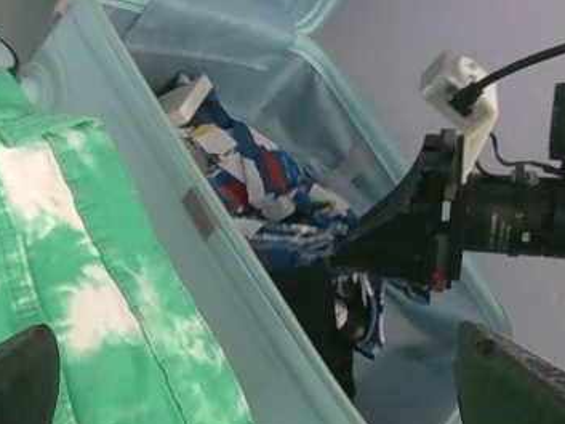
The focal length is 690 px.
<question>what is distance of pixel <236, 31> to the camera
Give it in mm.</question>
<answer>676 mm</answer>
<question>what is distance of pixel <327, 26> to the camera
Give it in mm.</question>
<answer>933 mm</answer>
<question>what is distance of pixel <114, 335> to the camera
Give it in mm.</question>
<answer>296 mm</answer>
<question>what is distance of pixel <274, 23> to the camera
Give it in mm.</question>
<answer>738 mm</answer>
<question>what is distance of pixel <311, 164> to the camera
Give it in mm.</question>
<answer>831 mm</answer>
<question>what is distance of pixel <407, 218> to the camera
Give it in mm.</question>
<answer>491 mm</answer>
